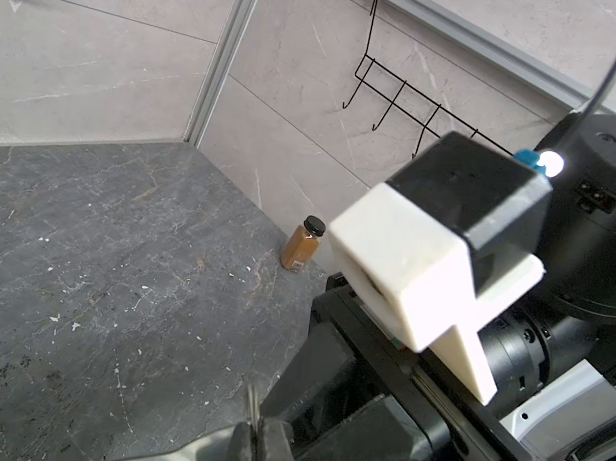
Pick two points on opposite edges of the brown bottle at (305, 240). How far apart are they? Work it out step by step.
Actual span ≈ 11.5 cm
Edges: (286, 269), (320, 219)
Span in pixels = √((320 − 286)² + (269 − 219)²) = 60 px
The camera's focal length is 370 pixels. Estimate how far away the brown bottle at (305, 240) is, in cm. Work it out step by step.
Depth = focal length × actual span / span in pixels = 370 × 11.5 / 60 = 70.9 cm
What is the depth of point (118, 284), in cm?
51.5
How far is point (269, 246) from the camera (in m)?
0.767
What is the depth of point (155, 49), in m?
0.753
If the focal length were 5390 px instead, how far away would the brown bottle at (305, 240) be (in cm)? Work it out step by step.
Depth = focal length × actual span / span in pixels = 5390 × 11.5 / 60 = 1033.1 cm
